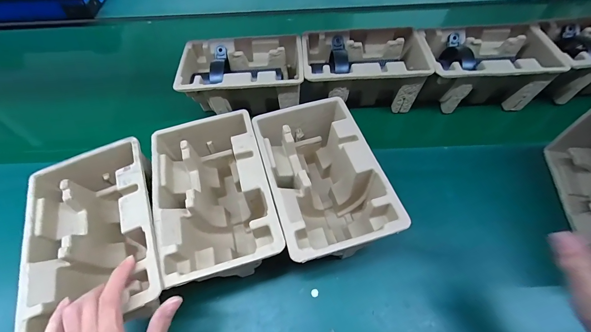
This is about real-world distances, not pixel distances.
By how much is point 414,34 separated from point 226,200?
0.462 meters

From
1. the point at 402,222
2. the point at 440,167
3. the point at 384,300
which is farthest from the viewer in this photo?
the point at 440,167

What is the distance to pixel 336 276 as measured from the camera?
0.384m

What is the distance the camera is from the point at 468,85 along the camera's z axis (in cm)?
48.9

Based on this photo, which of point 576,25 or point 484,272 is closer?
point 484,272

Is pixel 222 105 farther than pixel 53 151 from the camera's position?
No

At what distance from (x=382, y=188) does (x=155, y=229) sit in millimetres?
276

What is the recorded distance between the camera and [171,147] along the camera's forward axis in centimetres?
41.7

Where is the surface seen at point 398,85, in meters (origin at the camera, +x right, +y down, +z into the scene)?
(0.201, -0.158, 0.538)

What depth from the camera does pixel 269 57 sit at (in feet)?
1.728

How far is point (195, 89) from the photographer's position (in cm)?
46.7

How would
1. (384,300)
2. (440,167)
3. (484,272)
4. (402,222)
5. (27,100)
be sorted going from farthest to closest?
(27,100) → (440,167) → (484,272) → (384,300) → (402,222)

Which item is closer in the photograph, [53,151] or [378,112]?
[378,112]

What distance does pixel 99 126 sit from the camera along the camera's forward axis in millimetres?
1598

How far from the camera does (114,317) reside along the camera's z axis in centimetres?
25.0

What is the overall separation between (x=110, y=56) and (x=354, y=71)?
4.936 ft

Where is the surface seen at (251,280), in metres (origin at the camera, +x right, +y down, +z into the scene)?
(-0.062, 0.160, 0.383)

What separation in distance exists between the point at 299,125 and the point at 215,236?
21.6 centimetres

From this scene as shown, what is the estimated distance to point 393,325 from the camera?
35.4 centimetres

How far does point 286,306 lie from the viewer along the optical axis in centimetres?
37.0

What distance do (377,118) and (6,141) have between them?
1.686 meters

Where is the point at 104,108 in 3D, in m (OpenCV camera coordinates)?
(-1.093, -0.328, 1.569)

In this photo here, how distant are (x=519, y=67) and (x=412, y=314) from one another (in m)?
0.440
